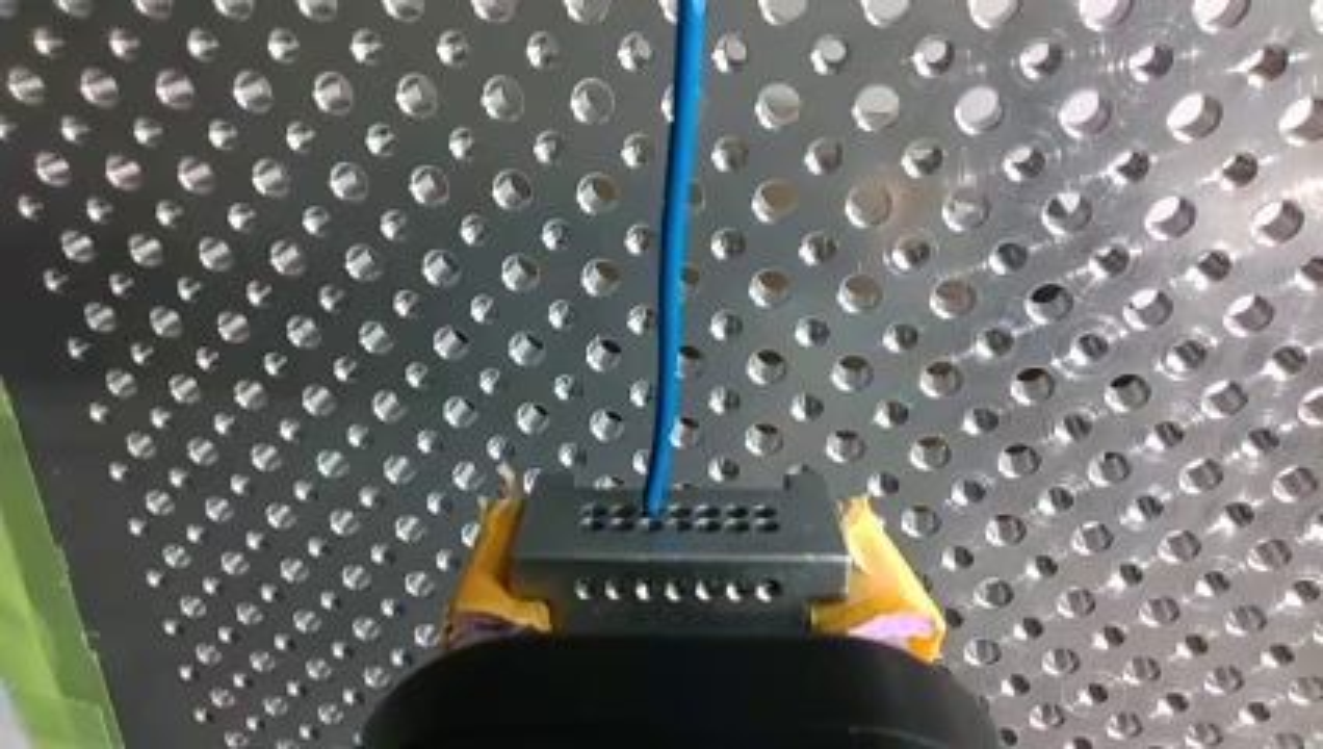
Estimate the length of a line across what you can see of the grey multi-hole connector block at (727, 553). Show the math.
Actual size ≈ 4.0 cm
Edges: (513, 553), (847, 553)
Apparent size = 847 - 513 = 334 px
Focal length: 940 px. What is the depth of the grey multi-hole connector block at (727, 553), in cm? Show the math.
Depth = focal length × actual size / apparent size = 940 × 4.0 / 334 = 11.3 cm
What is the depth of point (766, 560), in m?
0.111
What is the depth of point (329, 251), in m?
0.231
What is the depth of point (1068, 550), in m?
0.233
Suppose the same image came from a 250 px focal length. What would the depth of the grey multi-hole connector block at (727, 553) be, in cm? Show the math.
Depth = focal length × actual size / apparent size = 250 × 4.0 / 334 = 3.0 cm
